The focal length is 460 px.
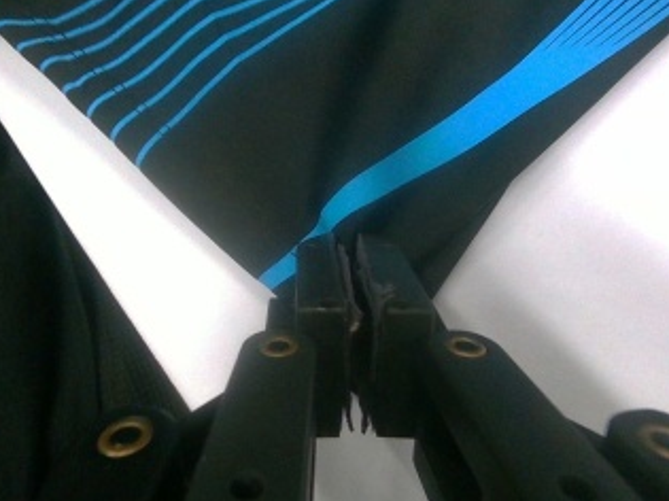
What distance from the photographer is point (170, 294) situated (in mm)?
121

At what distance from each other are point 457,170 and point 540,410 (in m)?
0.064

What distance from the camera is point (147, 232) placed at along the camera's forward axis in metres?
0.123

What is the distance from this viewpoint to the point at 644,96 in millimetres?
116

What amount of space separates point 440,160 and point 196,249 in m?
0.062

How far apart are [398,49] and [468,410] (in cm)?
9.2

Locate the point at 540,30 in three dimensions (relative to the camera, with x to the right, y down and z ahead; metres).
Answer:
(0.049, -0.052, 0.113)

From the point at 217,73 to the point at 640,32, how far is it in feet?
0.338

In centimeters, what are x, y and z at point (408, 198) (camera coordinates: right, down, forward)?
(1.7, -1.2, 10.9)

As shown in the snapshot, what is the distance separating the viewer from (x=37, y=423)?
0.152m

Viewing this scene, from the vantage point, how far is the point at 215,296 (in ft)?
0.362

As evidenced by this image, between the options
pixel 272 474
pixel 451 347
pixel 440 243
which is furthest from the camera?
pixel 440 243

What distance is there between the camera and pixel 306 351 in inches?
2.71

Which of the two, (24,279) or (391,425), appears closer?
(391,425)

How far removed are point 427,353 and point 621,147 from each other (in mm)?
96

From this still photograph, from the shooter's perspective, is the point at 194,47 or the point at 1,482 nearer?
the point at 194,47

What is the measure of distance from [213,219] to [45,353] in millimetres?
100

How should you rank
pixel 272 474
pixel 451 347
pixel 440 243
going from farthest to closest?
pixel 440 243, pixel 451 347, pixel 272 474

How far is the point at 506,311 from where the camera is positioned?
0.383ft

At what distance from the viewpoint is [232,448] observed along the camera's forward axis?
0.166ft

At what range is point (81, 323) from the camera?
164 mm

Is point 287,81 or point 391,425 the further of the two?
point 287,81

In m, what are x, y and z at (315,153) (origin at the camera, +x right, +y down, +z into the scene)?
(-0.005, -0.024, 0.115)
